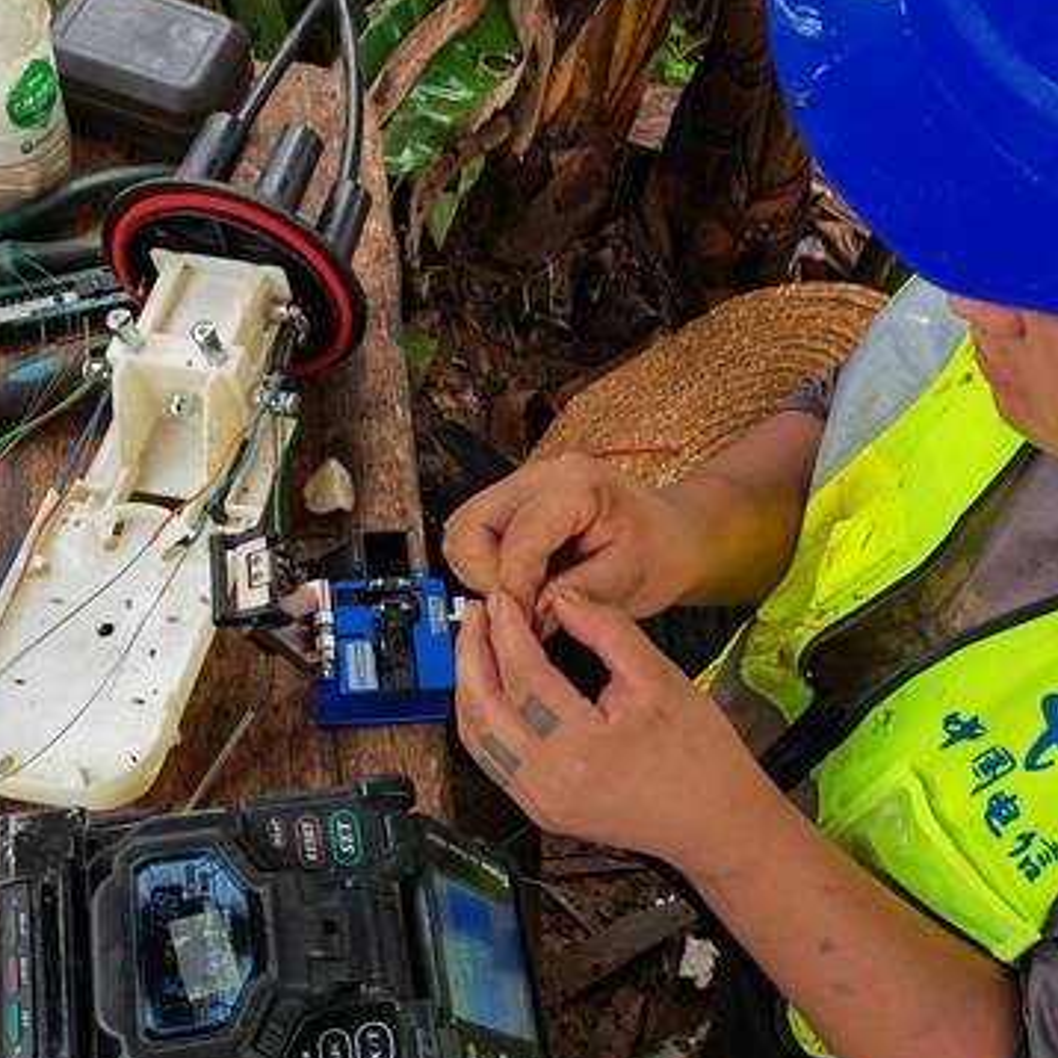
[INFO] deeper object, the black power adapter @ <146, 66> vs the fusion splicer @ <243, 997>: the black power adapter
